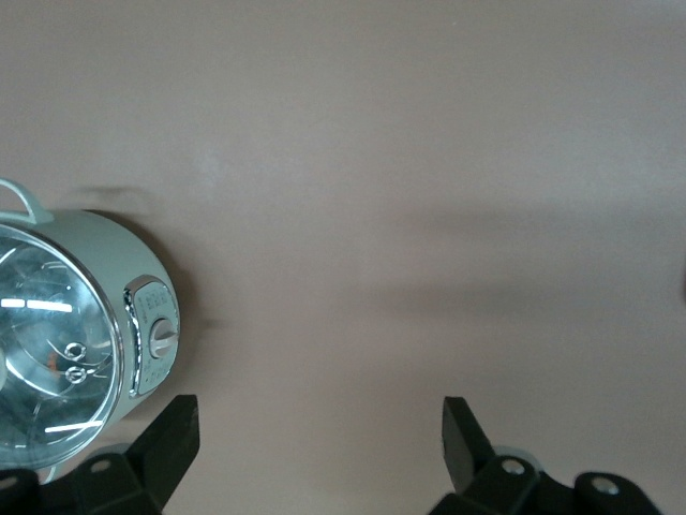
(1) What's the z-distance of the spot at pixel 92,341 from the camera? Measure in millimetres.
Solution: around 442 millimetres
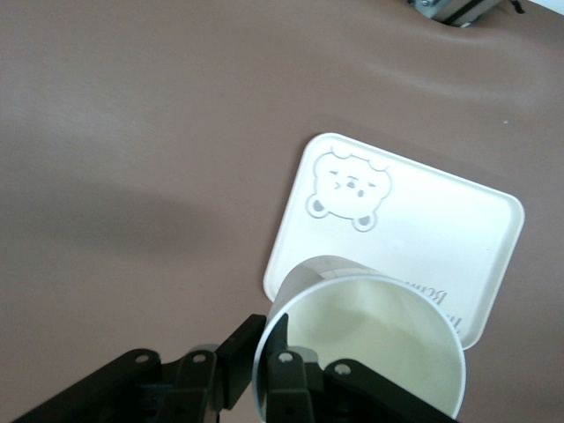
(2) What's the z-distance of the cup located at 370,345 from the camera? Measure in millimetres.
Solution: around 194 millimetres
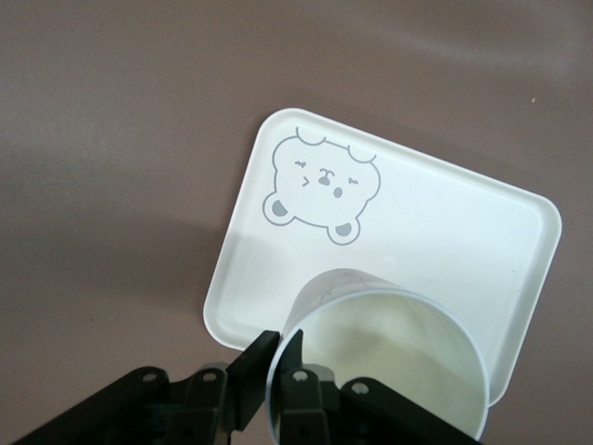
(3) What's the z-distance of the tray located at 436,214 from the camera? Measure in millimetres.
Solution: around 344 millimetres
